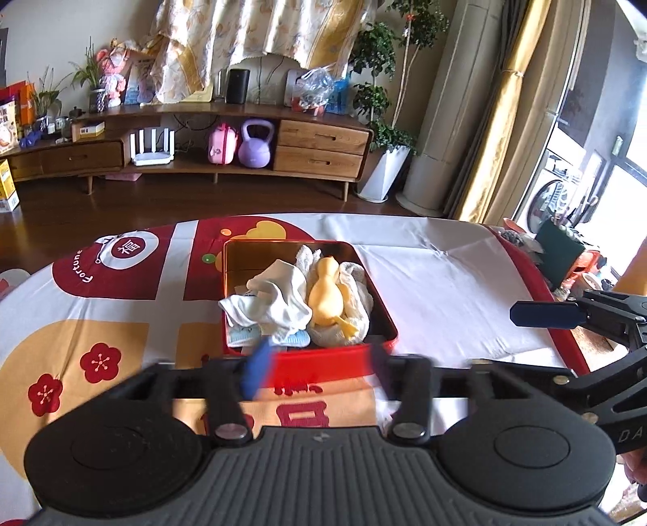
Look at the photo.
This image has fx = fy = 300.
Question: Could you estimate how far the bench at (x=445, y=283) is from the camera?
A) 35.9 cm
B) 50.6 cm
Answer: B) 50.6 cm

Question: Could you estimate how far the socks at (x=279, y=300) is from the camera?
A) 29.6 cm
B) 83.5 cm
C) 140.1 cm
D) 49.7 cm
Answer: A) 29.6 cm

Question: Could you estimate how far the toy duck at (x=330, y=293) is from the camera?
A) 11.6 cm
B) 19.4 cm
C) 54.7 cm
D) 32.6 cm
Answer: D) 32.6 cm

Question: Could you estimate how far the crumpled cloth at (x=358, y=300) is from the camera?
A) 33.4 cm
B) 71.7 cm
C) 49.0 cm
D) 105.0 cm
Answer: A) 33.4 cm

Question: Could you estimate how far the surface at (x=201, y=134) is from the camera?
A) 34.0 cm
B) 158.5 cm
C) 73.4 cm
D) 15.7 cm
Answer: B) 158.5 cm

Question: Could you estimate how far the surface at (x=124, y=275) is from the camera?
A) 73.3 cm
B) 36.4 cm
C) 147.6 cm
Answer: B) 36.4 cm

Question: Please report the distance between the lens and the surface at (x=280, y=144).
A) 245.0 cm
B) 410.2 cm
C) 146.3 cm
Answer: C) 146.3 cm

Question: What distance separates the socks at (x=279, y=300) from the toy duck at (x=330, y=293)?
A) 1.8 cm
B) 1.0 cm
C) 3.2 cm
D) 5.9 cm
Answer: D) 5.9 cm

